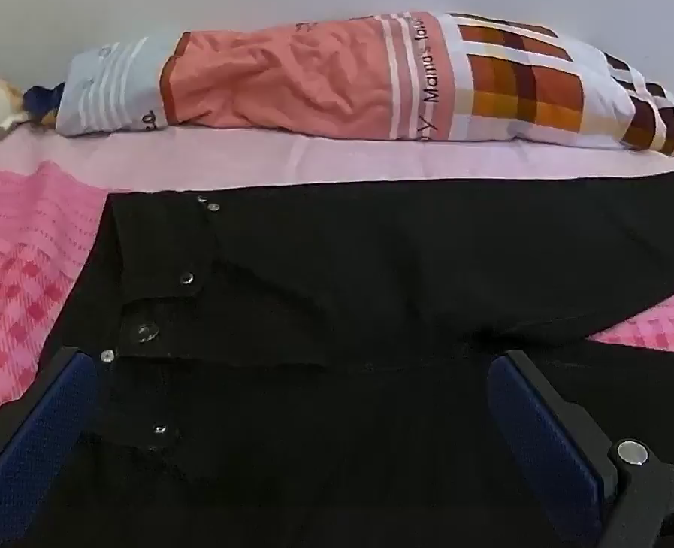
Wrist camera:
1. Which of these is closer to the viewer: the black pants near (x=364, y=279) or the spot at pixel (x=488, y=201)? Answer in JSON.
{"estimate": "black pants near (x=364, y=279)"}
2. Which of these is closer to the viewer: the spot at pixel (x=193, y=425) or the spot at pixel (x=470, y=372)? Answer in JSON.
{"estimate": "spot at pixel (x=193, y=425)"}
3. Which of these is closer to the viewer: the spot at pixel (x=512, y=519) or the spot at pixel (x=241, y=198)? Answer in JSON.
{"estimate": "spot at pixel (x=512, y=519)"}
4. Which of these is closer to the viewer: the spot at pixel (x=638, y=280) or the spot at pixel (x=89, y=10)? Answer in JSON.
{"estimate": "spot at pixel (x=638, y=280)"}
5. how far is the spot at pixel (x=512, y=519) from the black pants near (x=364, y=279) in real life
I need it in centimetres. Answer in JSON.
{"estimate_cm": 19.0}
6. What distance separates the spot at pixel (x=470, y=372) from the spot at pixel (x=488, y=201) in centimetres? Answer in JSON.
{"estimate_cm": 21.9}
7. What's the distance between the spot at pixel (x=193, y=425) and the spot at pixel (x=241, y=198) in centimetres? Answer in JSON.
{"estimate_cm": 23.2}
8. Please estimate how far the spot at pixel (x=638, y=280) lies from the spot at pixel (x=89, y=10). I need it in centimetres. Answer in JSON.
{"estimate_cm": 80.3}
